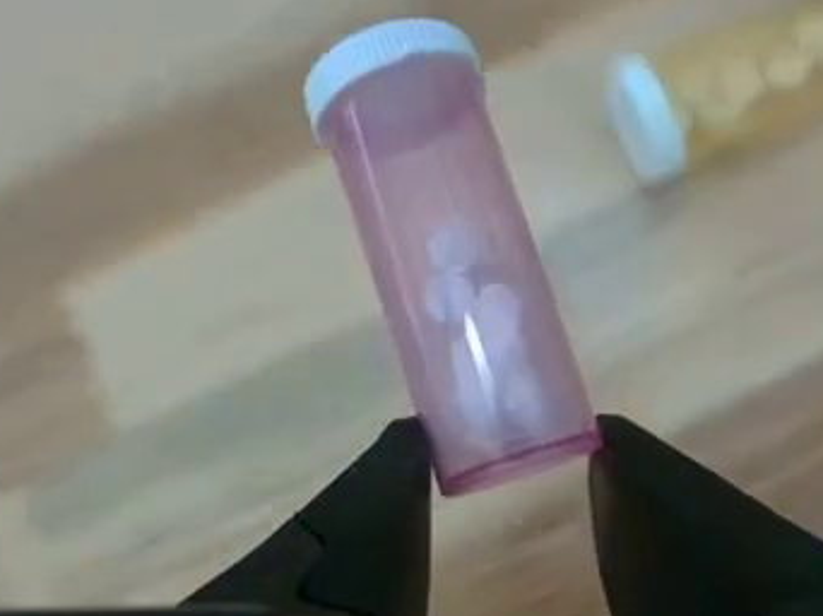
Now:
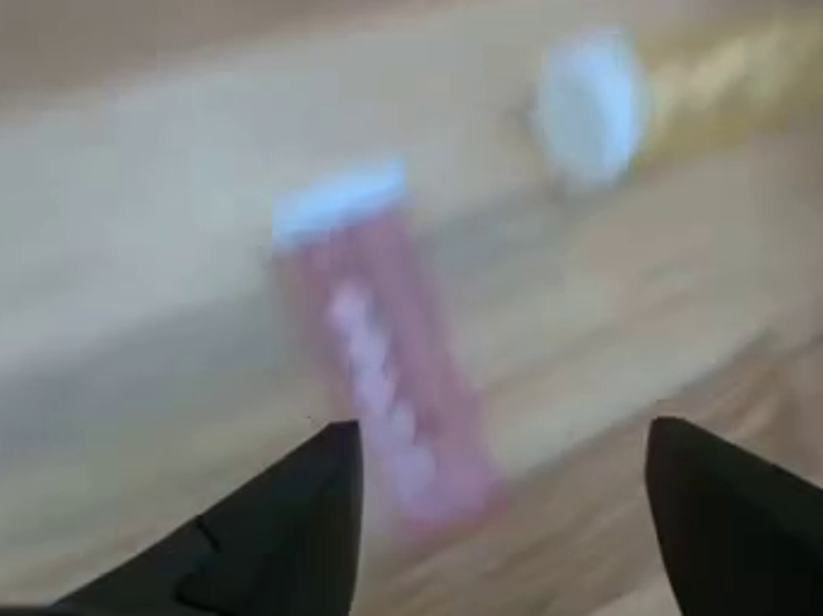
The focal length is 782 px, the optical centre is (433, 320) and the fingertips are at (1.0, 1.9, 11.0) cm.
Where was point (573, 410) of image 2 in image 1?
[684, 396]
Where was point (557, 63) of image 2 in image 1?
[612, 83]
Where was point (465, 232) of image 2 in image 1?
[566, 240]
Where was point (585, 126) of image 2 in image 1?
[638, 134]
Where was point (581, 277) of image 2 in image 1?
[682, 271]
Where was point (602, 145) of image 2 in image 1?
[648, 146]
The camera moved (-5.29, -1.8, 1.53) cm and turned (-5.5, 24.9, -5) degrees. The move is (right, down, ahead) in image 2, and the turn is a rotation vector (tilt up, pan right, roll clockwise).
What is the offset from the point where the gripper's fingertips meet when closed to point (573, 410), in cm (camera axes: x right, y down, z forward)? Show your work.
In image 1: (684, 396)
Lens distortion: small
Without the rotation = (684, 396) rotated by (5.5, -24.9, 5) degrees = (331, 324)
Parallax in x = 331 − 573 = -242 px
Pixels from centre = 331 − 433 = -102 px
Depth = (focal length × move right − pixels from centre × move ahead) ÷ parallax = (782 × (-5.29) − (-102) × 1.53) ÷ (-242) = (-4136.78 − (-156.06)) ÷ (-242) = -3980.72 ÷ (-242) = 16.4 cm
Right of the camera = (x − centre x) × depth ÷ focal length = (573 − 433) × 16.4 ÷ 782 = 2.9 cm
Down from the camera = (y − centre y) × depth ÷ focal length = (410 − 320) × 16.4 ÷ 782 = 1.9 cm
Offset = (right, down, depth) − fingertips = (2.9, 1.9, 16.4) − (1.0, 1.9, 11.0) = (1.9, 0.0, 5.4) cm
Would closing now pinch that exact spot? no
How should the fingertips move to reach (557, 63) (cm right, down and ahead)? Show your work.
In image 1: (612, 83)
Lens distortion: small
Without the rotation = (612, 83) rotated by (5.5, -24.9, 5) degrees = (291, 2)
Parallax in x = 291 − 557 = -266 px
Pixels from centre = 291 − 433 = -142 px
Depth = (focal length × move right − pixels from centre × move ahead) ÷ parallax = (782 × (-5.29) − (-142) × 1.53) ÷ (-266) = (-4136.78 − (-217.26)) ÷ (-266) = -3919.52 ÷ (-266) = 14.7 cm
Right of the camera = (x − centre x) × depth ÷ focal length = (557 − 433) × 14.7 ÷ 782 = 2.3 cm
Down from the camera = (y − centre y) × depth ÷ focal length = (63 − 320) × 14.7 ÷ 782 = -4.8 cm
Offset = (right, down, depth) − fingertips = (2.3, -4.8, 14.7) − (1.0, 1.9, 11.0) = (1.3, -6.7, 3.7) cm
Would closing now pinch that exact spot? no
